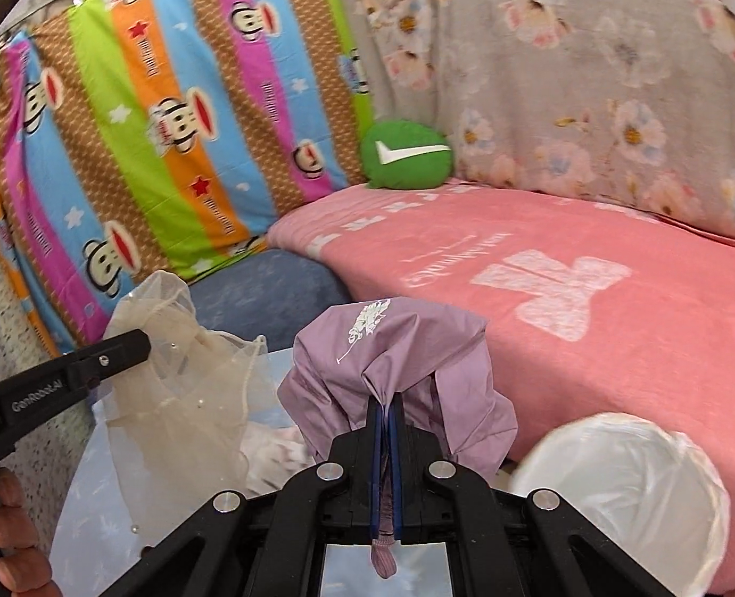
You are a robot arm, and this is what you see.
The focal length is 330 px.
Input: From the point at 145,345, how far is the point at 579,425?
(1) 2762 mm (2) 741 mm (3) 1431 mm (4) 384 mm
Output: (4)
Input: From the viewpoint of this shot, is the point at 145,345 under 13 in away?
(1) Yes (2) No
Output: (1)
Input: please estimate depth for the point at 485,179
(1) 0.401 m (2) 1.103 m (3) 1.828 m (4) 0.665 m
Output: (2)
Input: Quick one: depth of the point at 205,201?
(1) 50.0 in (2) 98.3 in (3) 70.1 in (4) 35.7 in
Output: (4)
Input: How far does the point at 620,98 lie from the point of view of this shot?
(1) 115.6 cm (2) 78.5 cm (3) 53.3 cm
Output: (3)
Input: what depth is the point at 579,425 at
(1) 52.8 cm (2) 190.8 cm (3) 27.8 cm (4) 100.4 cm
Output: (3)
